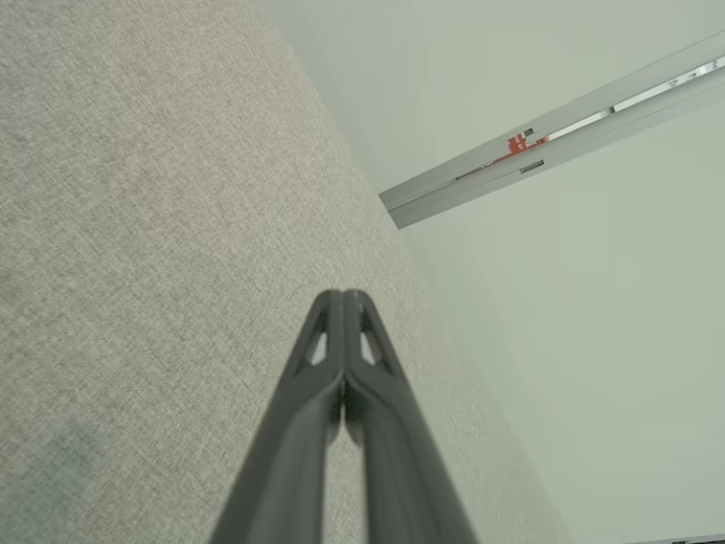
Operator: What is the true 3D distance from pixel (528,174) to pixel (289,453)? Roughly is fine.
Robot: Roughly 0.72 m
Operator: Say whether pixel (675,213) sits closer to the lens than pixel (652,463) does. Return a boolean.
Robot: True
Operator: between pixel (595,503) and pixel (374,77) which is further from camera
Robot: Pixel (595,503)
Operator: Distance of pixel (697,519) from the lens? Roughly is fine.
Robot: Roughly 0.98 m
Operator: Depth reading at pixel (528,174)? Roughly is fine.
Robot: Roughly 0.71 m
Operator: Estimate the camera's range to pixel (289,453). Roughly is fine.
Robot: Roughly 0.06 m
